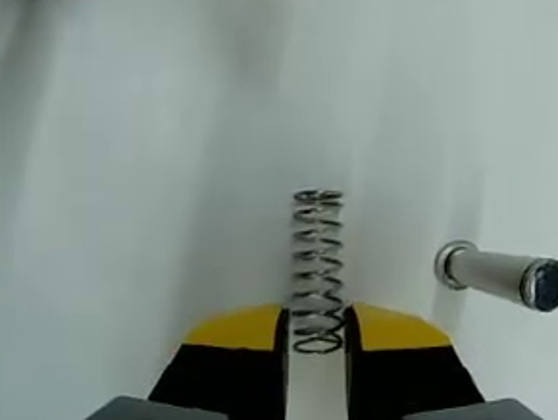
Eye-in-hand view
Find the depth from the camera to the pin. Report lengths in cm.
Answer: 8.6 cm
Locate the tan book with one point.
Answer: This photo doesn't show any tan book.
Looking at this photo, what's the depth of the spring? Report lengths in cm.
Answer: 12.9 cm
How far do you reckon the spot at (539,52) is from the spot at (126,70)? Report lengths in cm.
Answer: 16.1 cm
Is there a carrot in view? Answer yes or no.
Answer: no
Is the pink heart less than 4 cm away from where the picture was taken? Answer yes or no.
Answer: I can't spot any pink heart.
